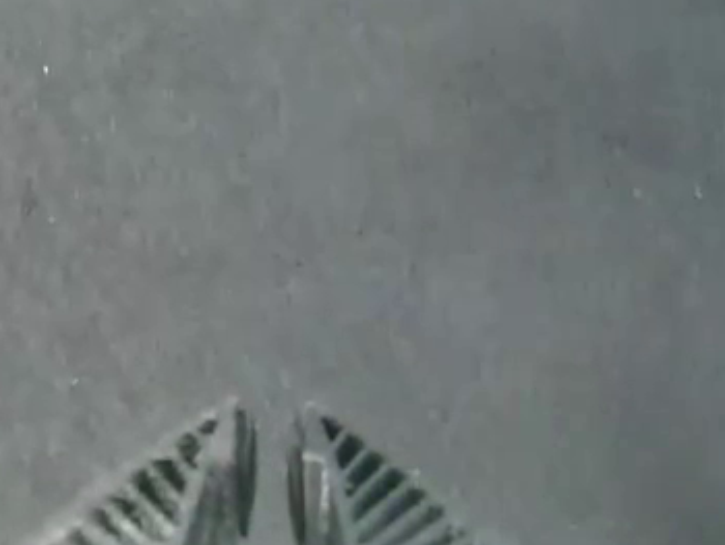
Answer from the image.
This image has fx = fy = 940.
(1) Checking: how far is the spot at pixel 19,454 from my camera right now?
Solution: 22.8 cm
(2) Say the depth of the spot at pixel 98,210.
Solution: 22.9 cm
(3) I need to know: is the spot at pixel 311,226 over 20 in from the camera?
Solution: nope
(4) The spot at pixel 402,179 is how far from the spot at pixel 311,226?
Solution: 2.5 cm
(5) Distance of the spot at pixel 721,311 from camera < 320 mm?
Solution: yep
